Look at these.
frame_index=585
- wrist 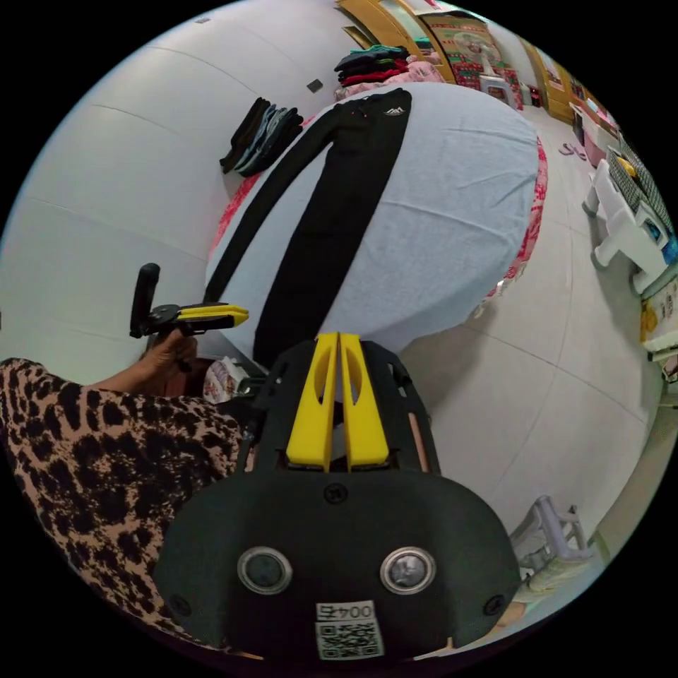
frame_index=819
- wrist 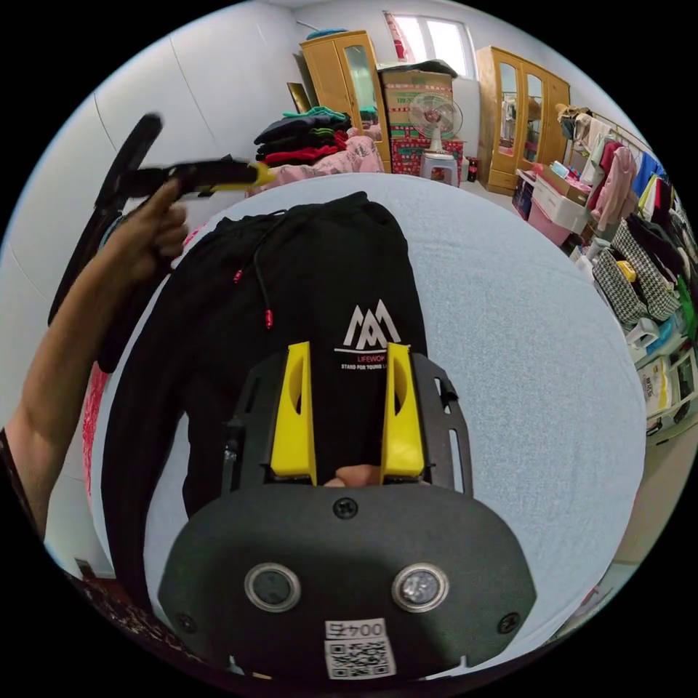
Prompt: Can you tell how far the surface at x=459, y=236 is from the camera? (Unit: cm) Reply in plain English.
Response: The surface at x=459, y=236 appears at a camera distance of 17.4 cm.

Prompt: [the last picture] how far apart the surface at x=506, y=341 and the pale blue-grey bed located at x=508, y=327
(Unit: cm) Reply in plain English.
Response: A string stretched from the surface at x=506, y=341 to the pale blue-grey bed located at x=508, y=327 would measure 1.3 cm.

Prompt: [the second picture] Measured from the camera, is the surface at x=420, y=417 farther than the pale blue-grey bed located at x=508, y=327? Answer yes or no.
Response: No

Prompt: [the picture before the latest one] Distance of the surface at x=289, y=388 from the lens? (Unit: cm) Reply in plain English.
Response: Relative to the camera, the surface at x=289, y=388 sits at a depth of 8.2 cm.

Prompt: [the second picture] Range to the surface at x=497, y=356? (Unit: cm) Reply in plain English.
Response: Relative to the camera, the surface at x=497, y=356 sits at a depth of 12.2 cm.

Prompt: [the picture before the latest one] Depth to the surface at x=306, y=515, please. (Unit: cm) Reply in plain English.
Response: The surface at x=306, y=515 is at a depth of 3.9 cm.

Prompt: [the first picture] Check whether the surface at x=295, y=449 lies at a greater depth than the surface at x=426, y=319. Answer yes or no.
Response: No

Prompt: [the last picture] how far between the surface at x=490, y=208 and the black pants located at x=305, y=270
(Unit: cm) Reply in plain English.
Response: The surface at x=490, y=208 and the black pants located at x=305, y=270 sit about 25.7 cm from each other.

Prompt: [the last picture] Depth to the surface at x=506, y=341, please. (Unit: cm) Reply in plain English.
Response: Looking through the camera, the surface at x=506, y=341 is about 12.4 cm away.

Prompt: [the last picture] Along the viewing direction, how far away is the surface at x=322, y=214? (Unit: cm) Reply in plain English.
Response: The surface at x=322, y=214 appears at a camera distance of 21.4 cm.

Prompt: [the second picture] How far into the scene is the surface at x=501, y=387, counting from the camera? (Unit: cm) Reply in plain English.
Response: The distance between the camera and the surface at x=501, y=387 comes out to 11.3 cm.

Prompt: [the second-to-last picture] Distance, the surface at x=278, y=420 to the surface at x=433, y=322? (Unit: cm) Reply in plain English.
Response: The surface at x=278, y=420 and the surface at x=433, y=322 are 25.8 cm apart.

